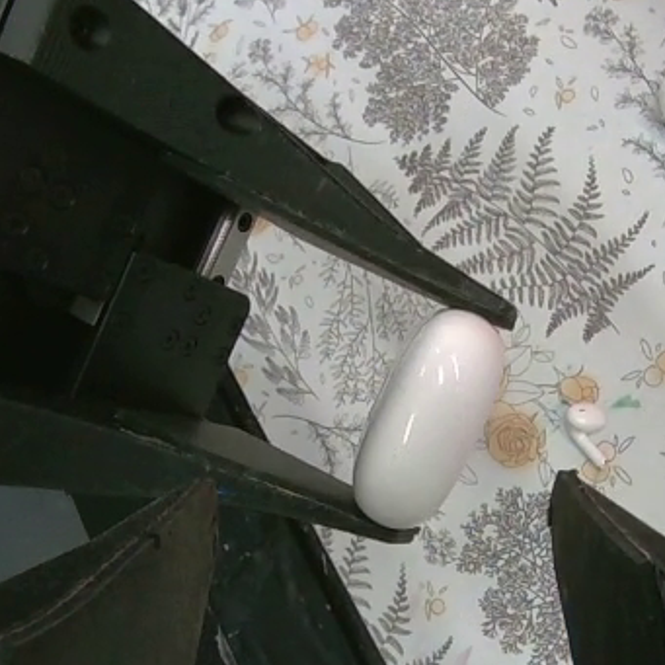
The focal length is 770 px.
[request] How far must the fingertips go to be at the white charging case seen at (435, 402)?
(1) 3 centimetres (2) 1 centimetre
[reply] (1)
